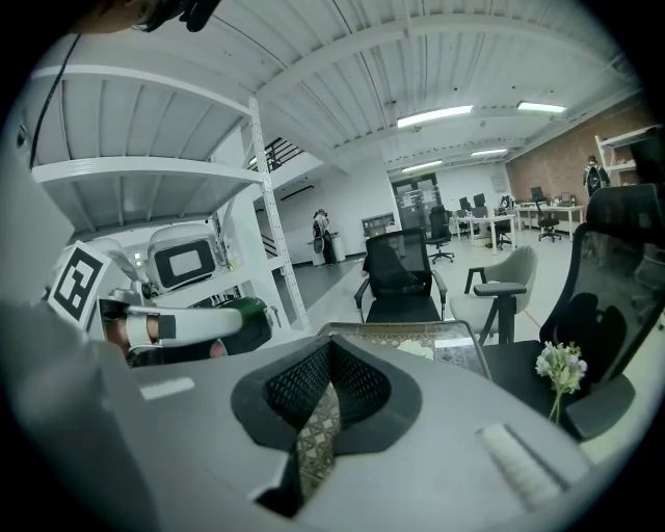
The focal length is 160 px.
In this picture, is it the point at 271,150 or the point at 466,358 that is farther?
the point at 271,150

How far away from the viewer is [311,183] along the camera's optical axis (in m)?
4.34

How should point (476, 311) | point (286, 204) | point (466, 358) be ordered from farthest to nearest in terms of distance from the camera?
1. point (286, 204)
2. point (476, 311)
3. point (466, 358)

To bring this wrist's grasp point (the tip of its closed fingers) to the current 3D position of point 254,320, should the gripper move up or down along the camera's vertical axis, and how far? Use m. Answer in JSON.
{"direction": "down", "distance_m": 0.245}

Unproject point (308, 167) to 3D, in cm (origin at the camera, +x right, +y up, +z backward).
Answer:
(-60.2, 211.8, -327.6)

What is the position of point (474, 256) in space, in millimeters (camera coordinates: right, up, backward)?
(2839, 78, -2560)

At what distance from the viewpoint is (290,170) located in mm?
3454

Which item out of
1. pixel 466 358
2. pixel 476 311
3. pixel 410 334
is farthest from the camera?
pixel 476 311

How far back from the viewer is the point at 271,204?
0.72m

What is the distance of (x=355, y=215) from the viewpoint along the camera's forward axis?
4.23 meters

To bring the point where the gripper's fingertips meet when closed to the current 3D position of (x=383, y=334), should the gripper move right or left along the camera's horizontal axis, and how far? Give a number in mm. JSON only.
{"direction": "right", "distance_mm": 206}

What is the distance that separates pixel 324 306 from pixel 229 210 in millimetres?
1507

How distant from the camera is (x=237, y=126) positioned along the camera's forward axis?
66.5 centimetres

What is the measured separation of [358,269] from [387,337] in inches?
112.56

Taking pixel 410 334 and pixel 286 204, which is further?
pixel 286 204

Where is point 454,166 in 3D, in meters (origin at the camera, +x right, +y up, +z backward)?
(3.770, 2.926, -3.769)

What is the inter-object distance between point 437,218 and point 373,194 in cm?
177.5

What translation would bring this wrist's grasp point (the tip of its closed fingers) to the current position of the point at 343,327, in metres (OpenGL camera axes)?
(0.049, -0.258, -0.577)

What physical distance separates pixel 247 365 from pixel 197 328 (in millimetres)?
72

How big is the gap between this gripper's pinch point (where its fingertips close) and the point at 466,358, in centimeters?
50.9

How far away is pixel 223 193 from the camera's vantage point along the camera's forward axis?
0.69m

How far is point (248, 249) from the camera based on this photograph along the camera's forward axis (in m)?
1.05

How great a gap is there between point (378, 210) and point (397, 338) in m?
3.96

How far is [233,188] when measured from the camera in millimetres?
666

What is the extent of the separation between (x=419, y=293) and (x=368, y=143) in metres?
2.96

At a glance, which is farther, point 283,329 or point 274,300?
point 274,300

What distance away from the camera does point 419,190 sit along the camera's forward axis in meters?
4.38
